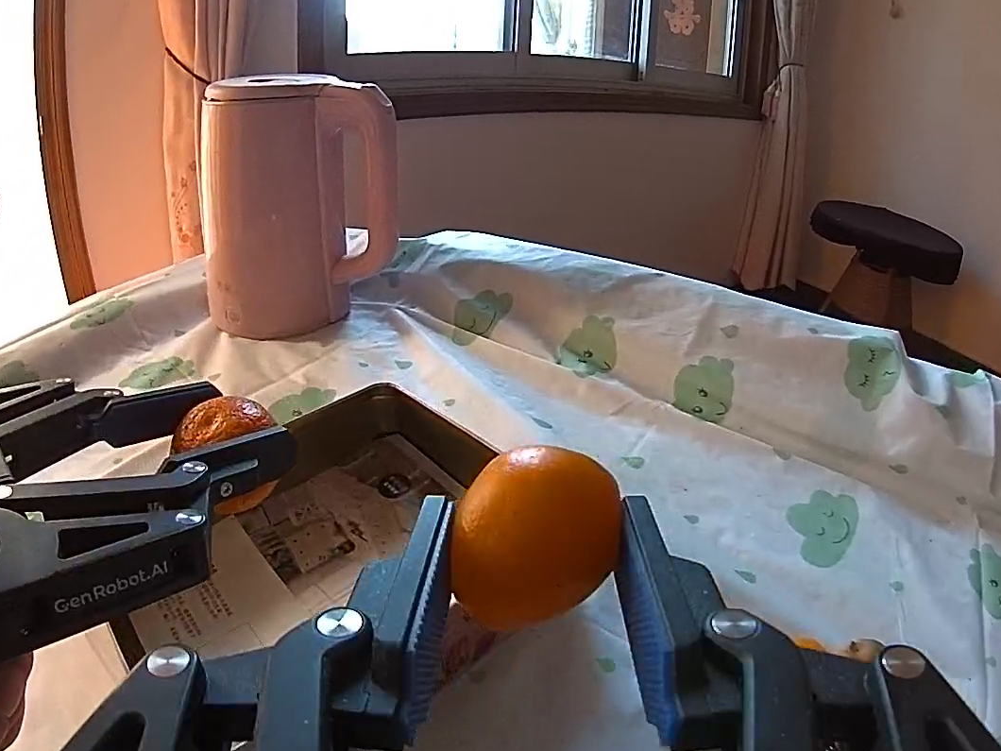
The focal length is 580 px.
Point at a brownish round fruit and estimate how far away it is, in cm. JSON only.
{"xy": [216, 420], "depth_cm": 18.8}
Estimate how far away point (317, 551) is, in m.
0.270
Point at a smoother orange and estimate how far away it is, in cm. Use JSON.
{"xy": [535, 531], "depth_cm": 10.1}
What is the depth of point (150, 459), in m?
0.309
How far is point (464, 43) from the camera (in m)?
1.331
